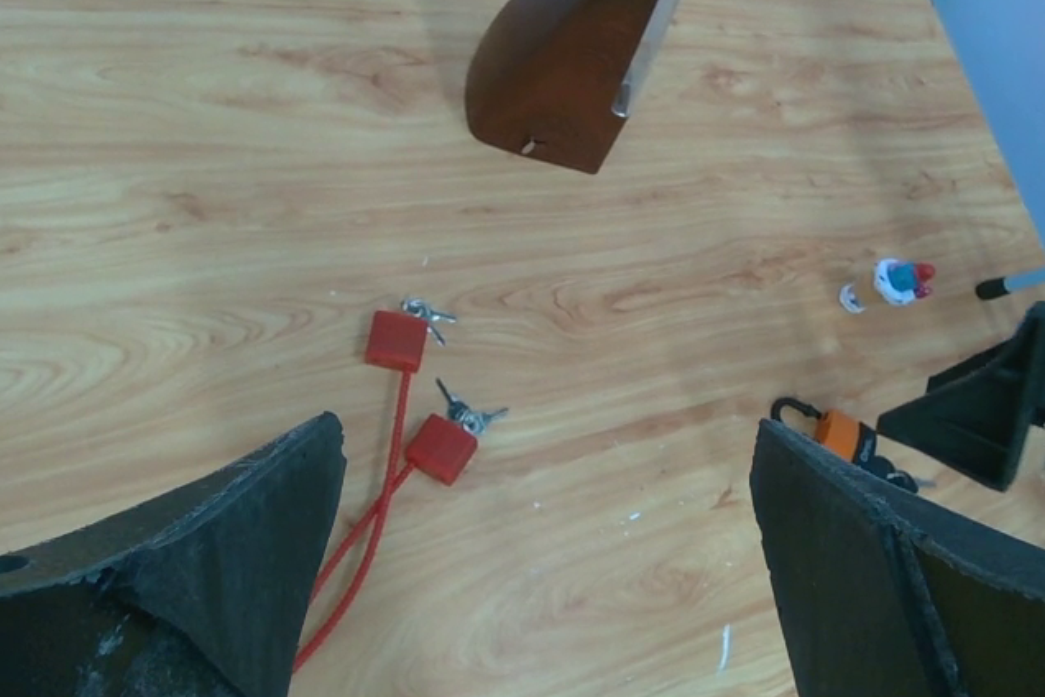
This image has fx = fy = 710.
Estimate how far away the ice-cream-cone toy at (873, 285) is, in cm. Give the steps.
Physical size ≈ 7.8 cm
Endpoints: (840, 291), (934, 275)
Apparent size = √((934 - 840)² + (291 - 275)²) = 95 px
Depth = focal length × physical size / apparent size = 710 × 7.8 / 95 = 58.3 cm
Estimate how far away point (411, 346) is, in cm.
43.3
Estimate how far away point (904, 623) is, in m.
0.085
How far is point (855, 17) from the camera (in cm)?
75.4
